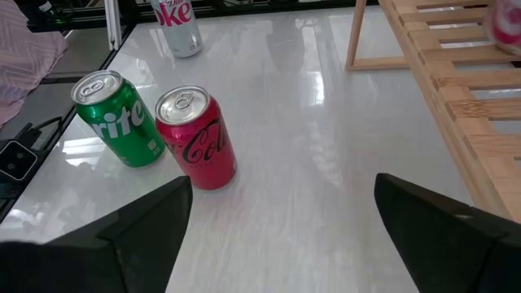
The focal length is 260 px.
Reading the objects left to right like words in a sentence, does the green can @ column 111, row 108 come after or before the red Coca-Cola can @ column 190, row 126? before
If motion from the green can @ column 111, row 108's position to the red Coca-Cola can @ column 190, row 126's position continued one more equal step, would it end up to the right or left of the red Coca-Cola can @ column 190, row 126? right
